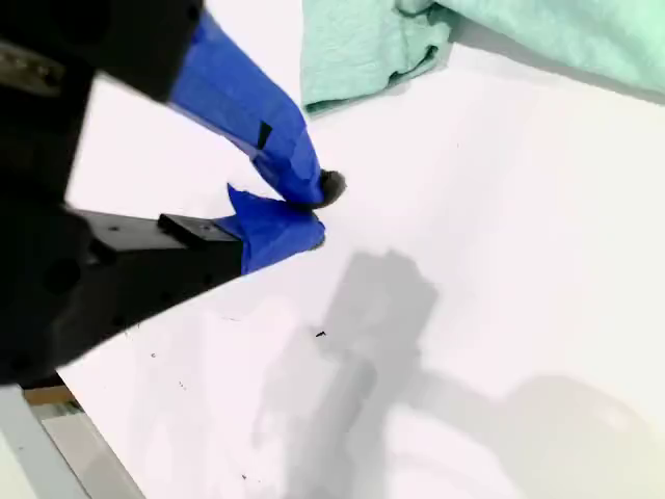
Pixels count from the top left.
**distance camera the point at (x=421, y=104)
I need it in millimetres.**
155

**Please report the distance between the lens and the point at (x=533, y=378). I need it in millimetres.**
122

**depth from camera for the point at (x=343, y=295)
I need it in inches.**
6.5

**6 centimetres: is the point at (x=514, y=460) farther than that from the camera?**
yes

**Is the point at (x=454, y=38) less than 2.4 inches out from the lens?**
no

